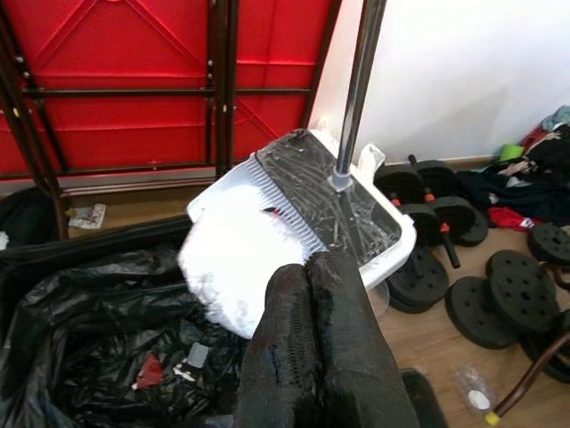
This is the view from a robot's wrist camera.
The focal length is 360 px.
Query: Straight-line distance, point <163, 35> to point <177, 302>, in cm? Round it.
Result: Roughly 50 cm.
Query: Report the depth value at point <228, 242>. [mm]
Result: Roughly 470 mm.
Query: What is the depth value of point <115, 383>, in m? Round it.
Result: Roughly 0.67 m.
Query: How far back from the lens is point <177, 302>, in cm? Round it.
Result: Roughly 66 cm.
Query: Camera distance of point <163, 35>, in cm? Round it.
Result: Roughly 67 cm.
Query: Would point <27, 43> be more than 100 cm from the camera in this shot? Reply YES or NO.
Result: NO.
